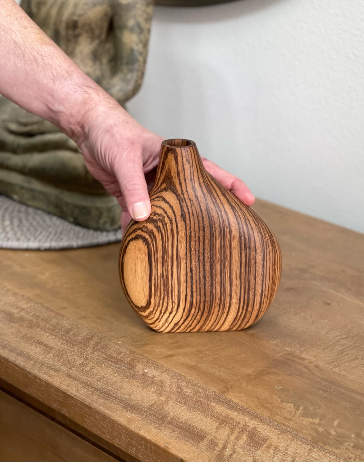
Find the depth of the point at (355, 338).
30.3 in
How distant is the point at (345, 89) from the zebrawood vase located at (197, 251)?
16.1 in
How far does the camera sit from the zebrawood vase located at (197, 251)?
28.7 in
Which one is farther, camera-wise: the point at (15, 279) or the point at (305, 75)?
The point at (305, 75)
